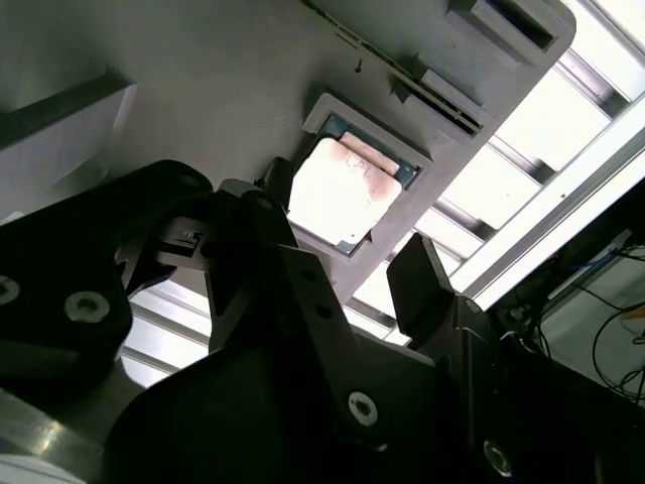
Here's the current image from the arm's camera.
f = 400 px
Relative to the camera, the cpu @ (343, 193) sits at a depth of 6.9 inches.
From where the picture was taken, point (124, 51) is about 6.3 inches away.
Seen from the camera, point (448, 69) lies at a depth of 6.4 inches.
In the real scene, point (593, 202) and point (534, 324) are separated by 36.4 inches, point to point.
